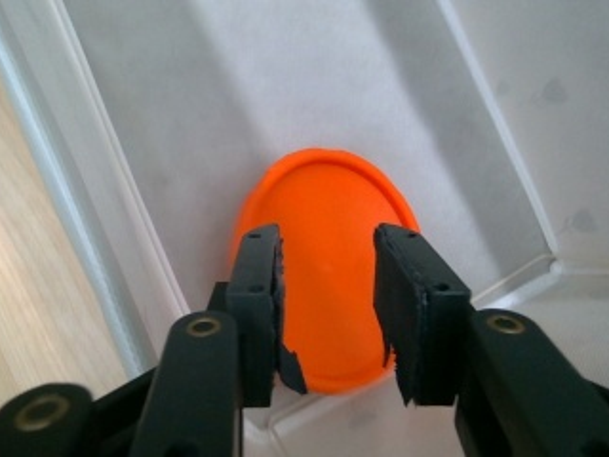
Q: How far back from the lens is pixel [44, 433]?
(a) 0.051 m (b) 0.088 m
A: (a)
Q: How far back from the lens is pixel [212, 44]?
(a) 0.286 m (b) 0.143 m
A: (a)
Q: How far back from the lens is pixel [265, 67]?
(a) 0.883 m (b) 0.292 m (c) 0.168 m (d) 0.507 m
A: (b)
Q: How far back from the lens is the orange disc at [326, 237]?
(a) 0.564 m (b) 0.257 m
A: (b)
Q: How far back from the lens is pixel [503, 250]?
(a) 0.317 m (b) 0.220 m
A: (a)
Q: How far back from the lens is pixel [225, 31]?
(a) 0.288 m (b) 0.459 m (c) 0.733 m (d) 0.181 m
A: (a)
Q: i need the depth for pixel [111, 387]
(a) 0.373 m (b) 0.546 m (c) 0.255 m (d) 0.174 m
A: (c)
